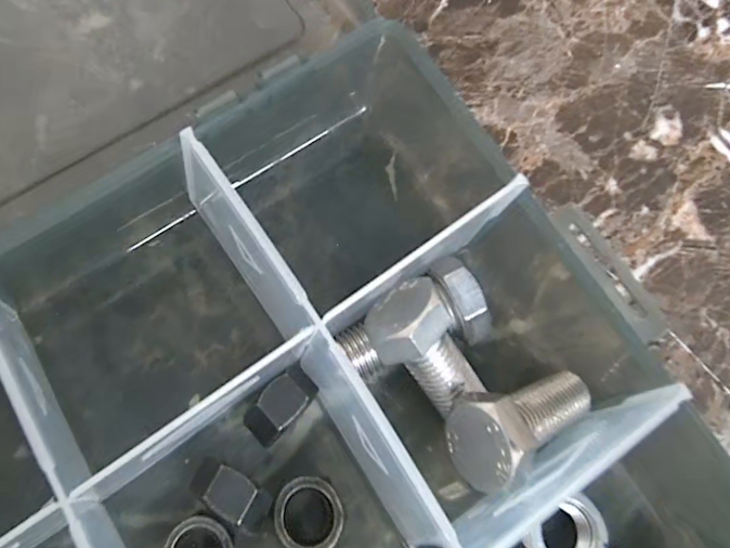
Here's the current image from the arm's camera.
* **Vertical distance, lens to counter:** 24.6 cm
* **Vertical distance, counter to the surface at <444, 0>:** 0.0 cm
